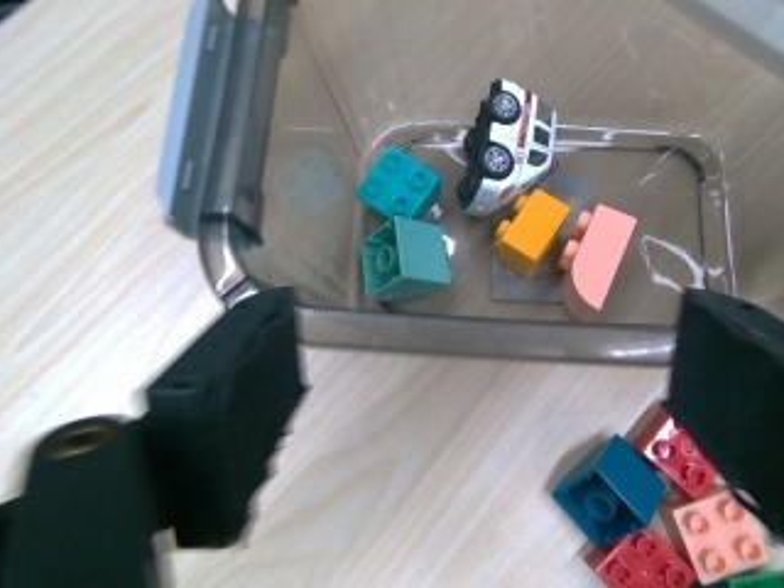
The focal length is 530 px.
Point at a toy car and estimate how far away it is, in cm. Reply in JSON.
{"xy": [510, 148], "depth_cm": 24.6}
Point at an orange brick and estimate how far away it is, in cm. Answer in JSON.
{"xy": [530, 229], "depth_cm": 24.7}
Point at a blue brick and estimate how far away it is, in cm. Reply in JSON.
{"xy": [606, 486], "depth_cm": 23.4}
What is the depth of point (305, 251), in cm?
21.2
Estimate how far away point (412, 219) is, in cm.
26.6
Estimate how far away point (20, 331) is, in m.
0.281
